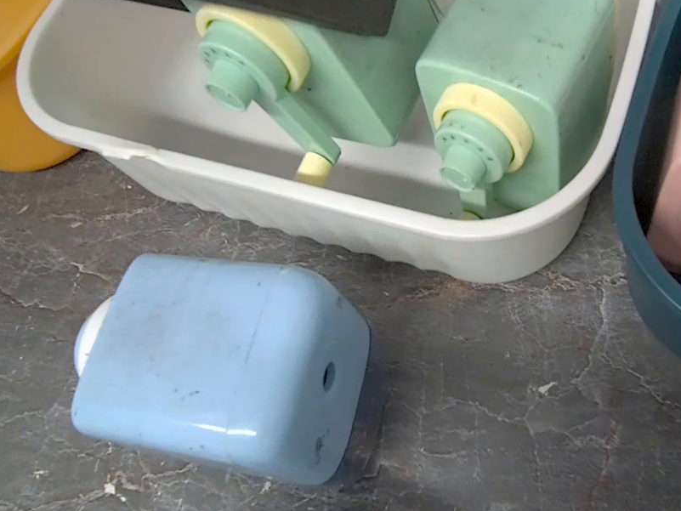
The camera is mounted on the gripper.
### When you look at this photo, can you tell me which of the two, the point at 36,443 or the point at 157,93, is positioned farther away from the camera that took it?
The point at 157,93.

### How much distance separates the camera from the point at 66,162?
0.346 meters.

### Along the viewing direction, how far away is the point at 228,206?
0.269 meters.

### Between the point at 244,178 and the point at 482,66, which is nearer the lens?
The point at 482,66.

